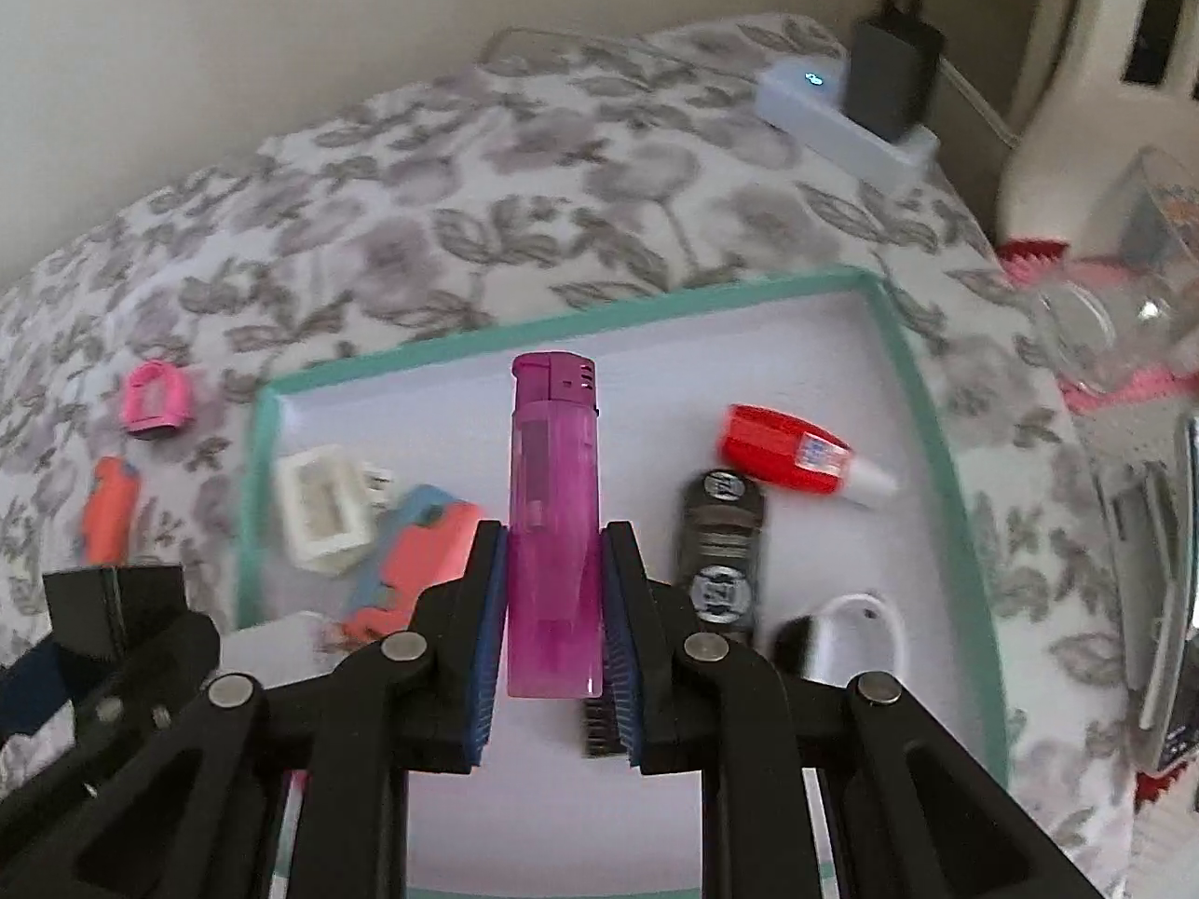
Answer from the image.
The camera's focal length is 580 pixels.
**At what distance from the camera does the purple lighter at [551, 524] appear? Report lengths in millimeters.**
I'd estimate 122 mm.

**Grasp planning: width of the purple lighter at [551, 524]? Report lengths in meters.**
About 0.020 m across.

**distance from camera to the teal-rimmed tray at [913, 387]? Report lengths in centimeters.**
Maybe 20.1 cm.

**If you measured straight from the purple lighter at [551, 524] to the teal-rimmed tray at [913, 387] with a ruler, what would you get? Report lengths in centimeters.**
Around 17.2 cm, point to point.

